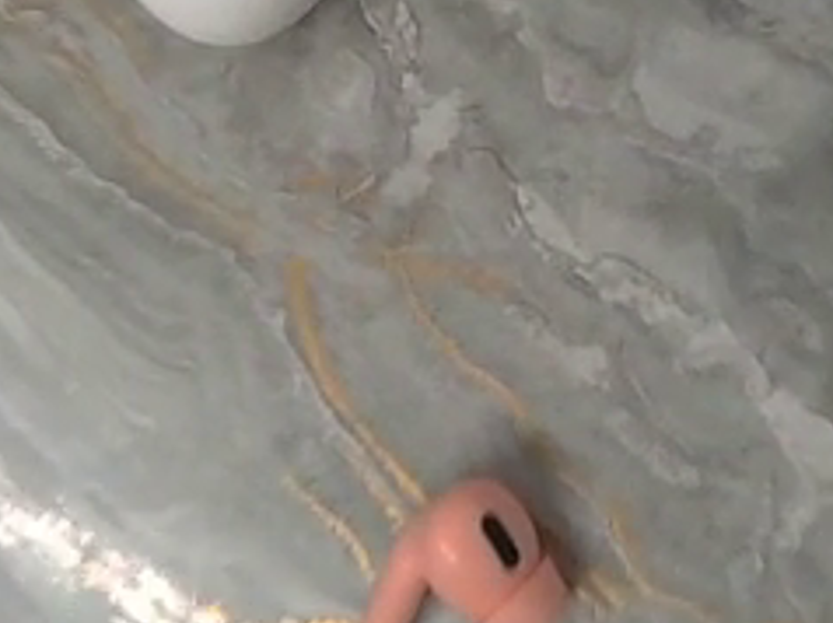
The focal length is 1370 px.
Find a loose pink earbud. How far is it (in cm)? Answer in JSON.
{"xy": [467, 572], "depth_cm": 16.4}
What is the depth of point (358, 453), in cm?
18.3
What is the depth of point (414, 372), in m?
0.18
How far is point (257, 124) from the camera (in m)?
0.19
